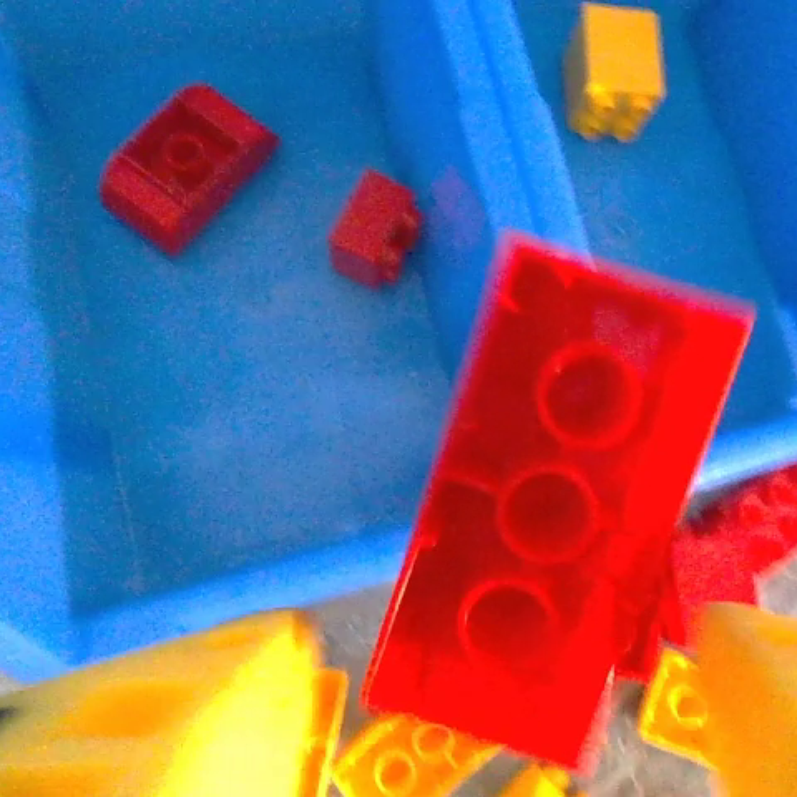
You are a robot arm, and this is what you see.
Q1. To crop the red lego at (183,165) out of this picture while leaving the orange lego at (402,756) in, which edge, right or left, should the crop come from?
A1. Left

Q2. If the red lego at (183,165) and the orange lego at (402,756) were swept leftward together in the camera's view, which of the red lego at (183,165) or the orange lego at (402,756) would be at the back, liable to be bumped from behind?
A2. The orange lego

Q3. If the image were displayed upside down on a monitor, which of the small yellow block at (611,62) or the orange lego at (402,756) would a viewer see further down the screen?
A3. The small yellow block

